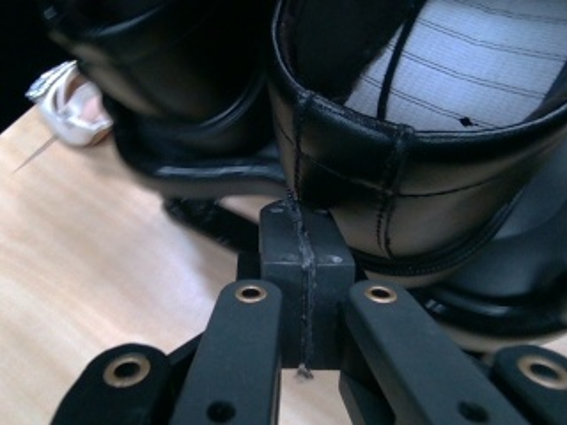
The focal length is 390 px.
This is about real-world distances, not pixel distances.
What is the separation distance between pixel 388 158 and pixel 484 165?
0.062 feet

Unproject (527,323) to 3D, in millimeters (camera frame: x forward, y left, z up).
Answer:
(149, -91, -41)

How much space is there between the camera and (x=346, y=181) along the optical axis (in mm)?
91

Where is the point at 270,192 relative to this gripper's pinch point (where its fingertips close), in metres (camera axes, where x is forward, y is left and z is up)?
(0.091, 0.010, 0.017)

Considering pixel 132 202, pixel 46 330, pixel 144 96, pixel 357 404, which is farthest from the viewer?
pixel 132 202

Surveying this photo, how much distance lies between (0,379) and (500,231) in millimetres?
335

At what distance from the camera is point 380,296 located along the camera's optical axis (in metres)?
0.075

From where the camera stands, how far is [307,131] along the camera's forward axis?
8.5 centimetres

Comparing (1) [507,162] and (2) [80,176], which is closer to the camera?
(1) [507,162]

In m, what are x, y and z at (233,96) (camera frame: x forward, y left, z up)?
(0.177, 0.024, 0.054)

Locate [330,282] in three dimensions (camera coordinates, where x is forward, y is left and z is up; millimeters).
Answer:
(82, -10, -15)

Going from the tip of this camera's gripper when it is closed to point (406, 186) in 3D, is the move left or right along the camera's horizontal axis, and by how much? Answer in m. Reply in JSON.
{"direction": "right", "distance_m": 0.024}

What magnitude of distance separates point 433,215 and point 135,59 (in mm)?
115

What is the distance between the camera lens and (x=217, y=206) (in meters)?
0.315

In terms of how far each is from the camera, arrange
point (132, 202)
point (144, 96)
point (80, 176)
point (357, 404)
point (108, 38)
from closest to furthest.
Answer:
point (357, 404) → point (108, 38) → point (144, 96) → point (132, 202) → point (80, 176)

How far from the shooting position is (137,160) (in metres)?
0.222

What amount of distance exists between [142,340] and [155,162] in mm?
137

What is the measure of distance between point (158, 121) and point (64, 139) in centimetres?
27.2

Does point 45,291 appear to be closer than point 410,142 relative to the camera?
No

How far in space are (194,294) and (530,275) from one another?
0.699 feet

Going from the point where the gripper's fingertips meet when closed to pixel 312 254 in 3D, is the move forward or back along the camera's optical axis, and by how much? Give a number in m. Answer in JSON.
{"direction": "back", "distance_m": 0.028}

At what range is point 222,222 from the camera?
0.306 metres

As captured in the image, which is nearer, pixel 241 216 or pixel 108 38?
pixel 108 38

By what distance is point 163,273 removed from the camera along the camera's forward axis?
0.300 meters

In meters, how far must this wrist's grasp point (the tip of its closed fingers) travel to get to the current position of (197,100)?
0.087

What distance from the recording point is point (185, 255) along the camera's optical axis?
306mm

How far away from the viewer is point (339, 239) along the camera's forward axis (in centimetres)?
9.1
